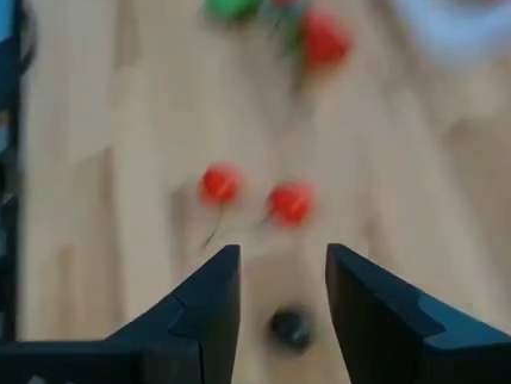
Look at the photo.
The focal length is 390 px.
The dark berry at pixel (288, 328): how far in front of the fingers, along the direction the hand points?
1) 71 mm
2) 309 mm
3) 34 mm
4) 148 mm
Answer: 1)
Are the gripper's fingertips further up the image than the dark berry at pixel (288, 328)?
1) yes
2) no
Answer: 1)
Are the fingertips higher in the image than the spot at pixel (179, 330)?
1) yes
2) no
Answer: 1)
